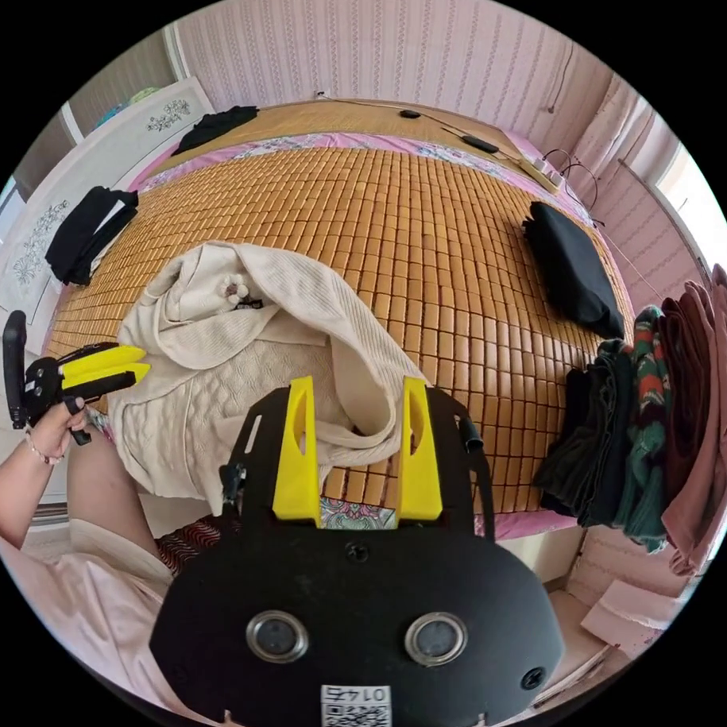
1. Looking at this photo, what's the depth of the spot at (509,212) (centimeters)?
39.6 cm
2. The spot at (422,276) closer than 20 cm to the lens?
nope
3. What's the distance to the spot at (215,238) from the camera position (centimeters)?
35.0 cm
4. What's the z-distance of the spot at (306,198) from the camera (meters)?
0.383 m
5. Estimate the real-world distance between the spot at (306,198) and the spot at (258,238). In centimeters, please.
14.0 cm
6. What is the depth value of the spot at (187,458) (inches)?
8.5 in
